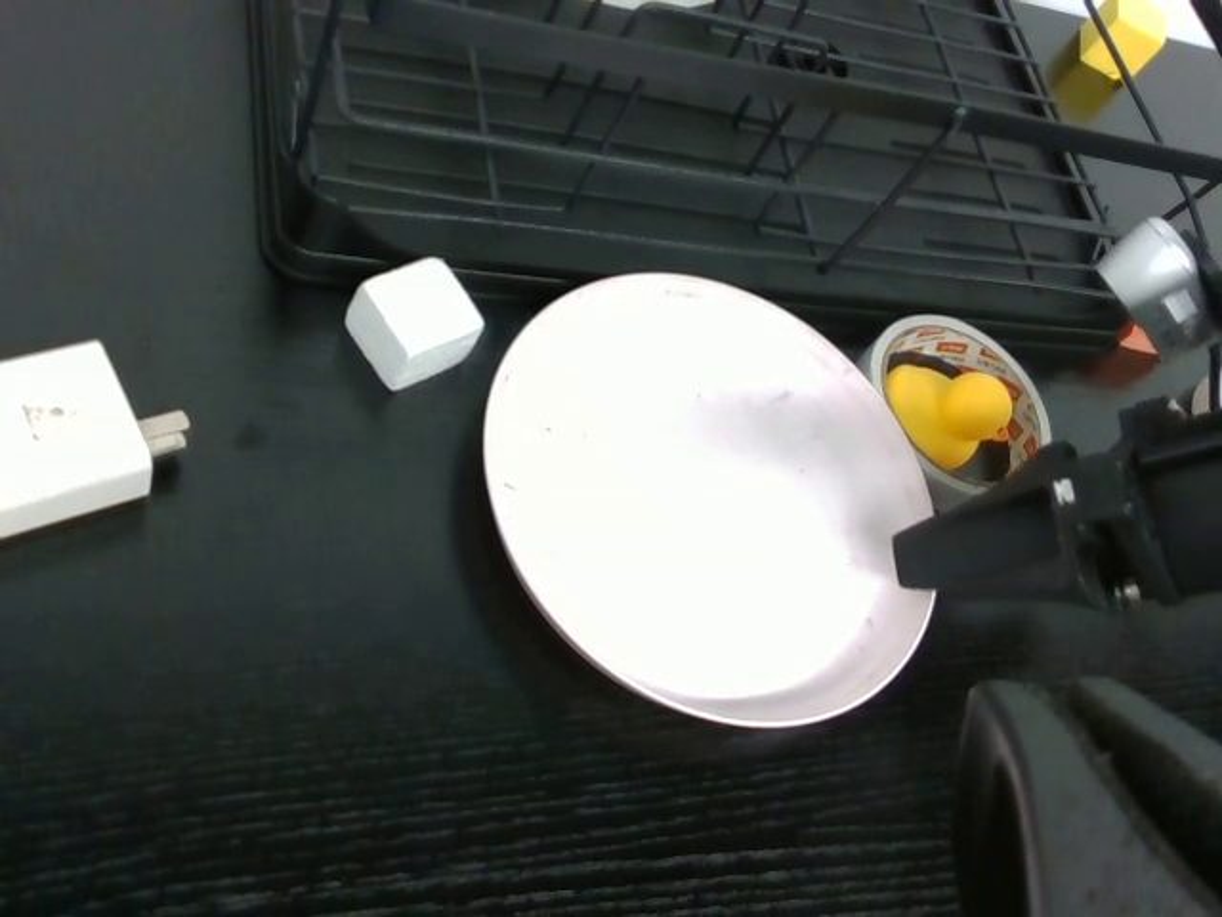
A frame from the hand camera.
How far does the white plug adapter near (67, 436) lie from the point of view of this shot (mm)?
342
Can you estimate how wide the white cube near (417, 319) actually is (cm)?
4.4
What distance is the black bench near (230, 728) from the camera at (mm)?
345
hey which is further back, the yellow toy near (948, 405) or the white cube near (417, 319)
yellow toy
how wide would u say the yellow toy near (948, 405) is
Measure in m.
0.044
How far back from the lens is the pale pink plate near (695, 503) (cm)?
44.8
